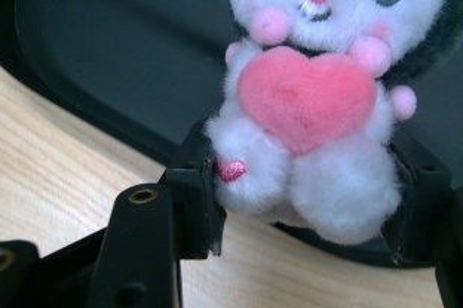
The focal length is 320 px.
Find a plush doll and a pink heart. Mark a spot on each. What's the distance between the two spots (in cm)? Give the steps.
Plush doll: at (352, 18), depth ≈ 6.8 cm
Pink heart: at (306, 96), depth ≈ 6.6 cm
Offset in the image plane ≈ 2.0 cm
Depth offset = 6.8 − 6.6 = 0.2 cm
Straight-line distance = √(offset in the image plane² + depth offset²) = √(2.0² + 0.2²) = 2.0 cm
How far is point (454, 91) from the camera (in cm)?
16.8
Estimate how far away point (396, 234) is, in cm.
7.9
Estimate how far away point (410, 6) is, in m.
0.07
